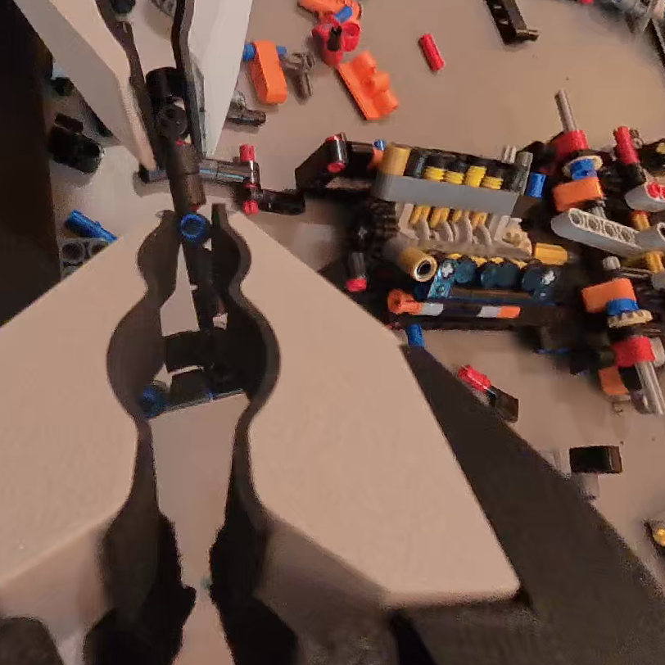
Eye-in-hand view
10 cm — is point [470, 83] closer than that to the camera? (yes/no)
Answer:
no
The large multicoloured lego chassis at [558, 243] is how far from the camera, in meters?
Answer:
0.273 m
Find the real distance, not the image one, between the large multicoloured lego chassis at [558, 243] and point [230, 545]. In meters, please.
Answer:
0.173 m
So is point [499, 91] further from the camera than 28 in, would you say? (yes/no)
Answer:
no
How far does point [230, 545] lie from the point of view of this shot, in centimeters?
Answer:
17.6 cm
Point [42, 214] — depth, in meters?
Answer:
0.151 m
